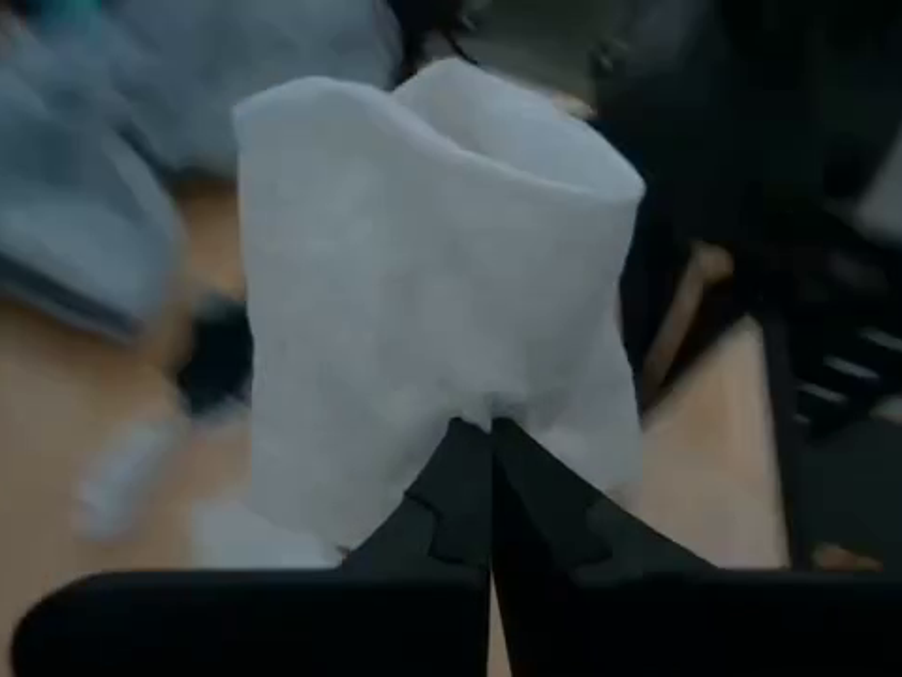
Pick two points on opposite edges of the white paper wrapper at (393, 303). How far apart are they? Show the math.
Physical size ~ 7.6 cm
Edge pixels: (249, 309), (617, 296)
Apparent size = sqrt((617 - 249)**2 + (309 - 296)**2) = 368 px
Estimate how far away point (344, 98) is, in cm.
11.3
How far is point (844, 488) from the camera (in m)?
1.20
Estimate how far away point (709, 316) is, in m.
0.21
